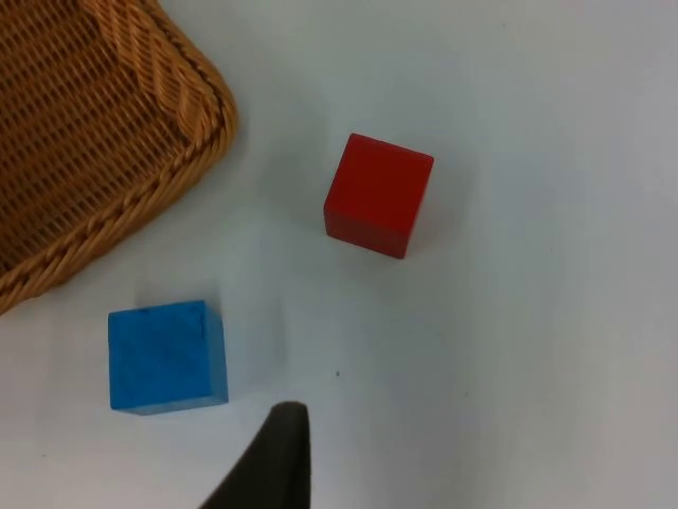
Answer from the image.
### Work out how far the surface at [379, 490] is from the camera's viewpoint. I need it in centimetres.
35.5

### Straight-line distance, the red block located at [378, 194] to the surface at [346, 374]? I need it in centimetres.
10.6

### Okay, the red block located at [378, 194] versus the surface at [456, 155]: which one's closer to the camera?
red block located at [378, 194]

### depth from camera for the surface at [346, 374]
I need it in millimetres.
373

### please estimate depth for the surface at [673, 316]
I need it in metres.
0.381

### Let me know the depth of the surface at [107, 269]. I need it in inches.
15.5

